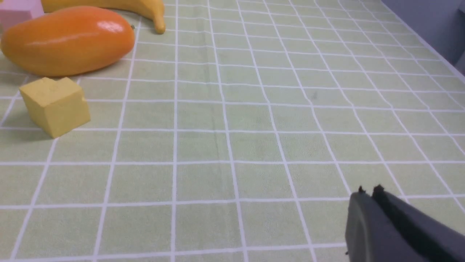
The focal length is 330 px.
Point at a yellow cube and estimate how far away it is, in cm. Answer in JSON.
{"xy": [55, 106], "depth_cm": 26.1}
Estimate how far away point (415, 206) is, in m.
0.276
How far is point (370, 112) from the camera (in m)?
0.364
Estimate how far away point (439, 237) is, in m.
0.081
